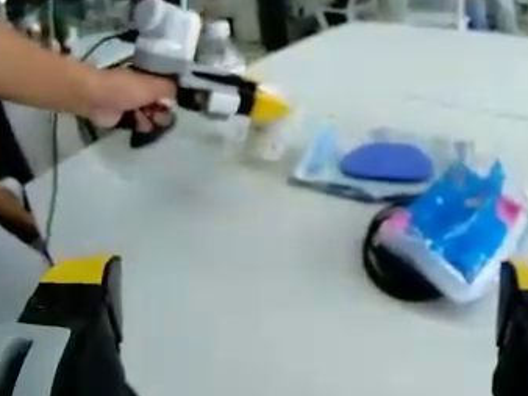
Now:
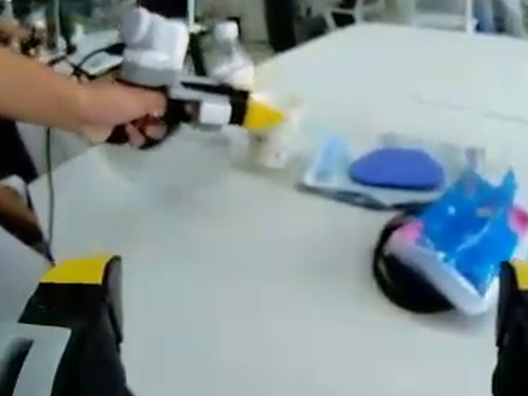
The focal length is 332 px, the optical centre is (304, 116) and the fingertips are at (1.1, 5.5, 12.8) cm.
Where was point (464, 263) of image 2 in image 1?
[452, 251]
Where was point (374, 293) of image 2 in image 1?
[365, 284]
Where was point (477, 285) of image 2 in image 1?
[465, 273]
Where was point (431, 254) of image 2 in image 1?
[420, 242]
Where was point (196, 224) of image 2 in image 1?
[193, 220]
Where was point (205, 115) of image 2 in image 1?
[214, 104]
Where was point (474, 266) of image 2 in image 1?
[462, 255]
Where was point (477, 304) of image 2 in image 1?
[465, 291]
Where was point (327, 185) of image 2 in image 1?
[318, 179]
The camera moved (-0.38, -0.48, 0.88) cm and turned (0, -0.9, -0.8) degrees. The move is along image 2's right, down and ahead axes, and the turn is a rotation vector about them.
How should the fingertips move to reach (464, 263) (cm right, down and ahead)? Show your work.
Match in image 1: (452, 251)
Lens distortion: too large to triangulate
Depth by eye ≈ 21.6 cm
Right of the camera ≈ 12.3 cm
Down from the camera ≈ 11.2 cm
From the fingertips = (right, down, depth) - fingertips = (12.3, 11.2, 21.6) - (1.1, 5.5, 12.8) = (11.2, 5.7, 8.8) cm
Between the fingers? no
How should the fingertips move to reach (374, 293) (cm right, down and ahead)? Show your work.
Match in image 1: (365, 284)
Lens distortion: too large to triangulate
Depth by eye ≈ 24.2 cm
Right of the camera ≈ 5.7 cm
Down from the camera ≈ 14.5 cm
From the fingertips = (right, down, depth) - fingertips = (5.7, 14.5, 24.2) - (1.1, 5.5, 12.8) = (4.6, 9.0, 11.4) cm
Between the fingers? no
